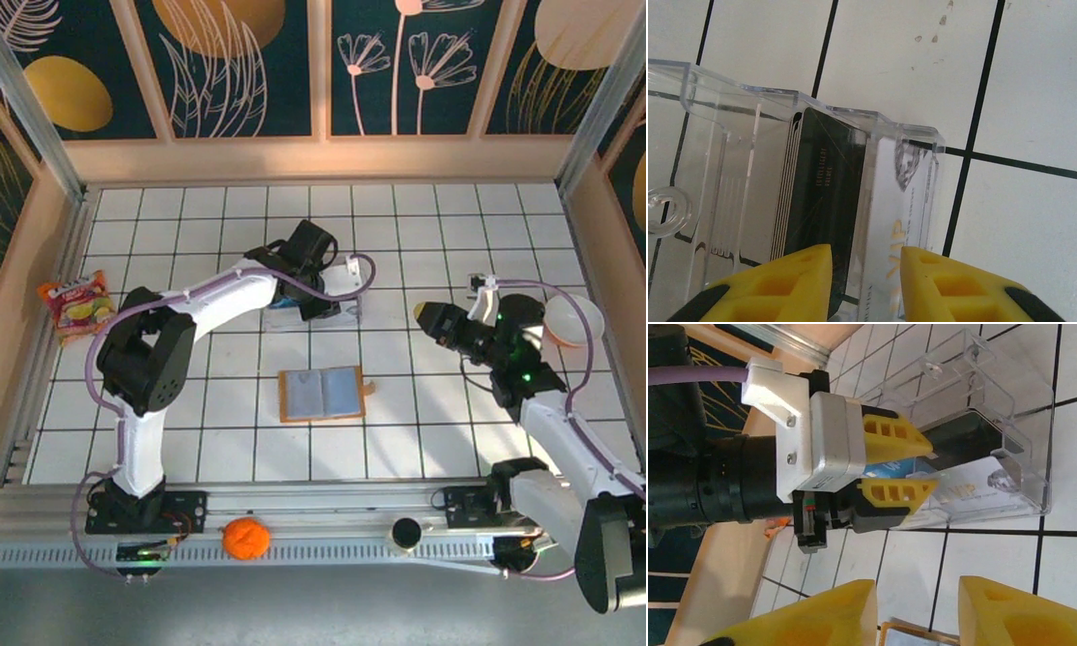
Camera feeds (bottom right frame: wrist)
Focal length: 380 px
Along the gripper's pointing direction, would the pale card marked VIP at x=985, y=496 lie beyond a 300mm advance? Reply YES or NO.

NO

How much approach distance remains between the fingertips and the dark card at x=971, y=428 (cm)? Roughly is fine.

about 18cm

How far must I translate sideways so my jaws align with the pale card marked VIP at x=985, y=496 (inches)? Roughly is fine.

2in right

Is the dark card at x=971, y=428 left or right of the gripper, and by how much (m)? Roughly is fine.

0.04m right

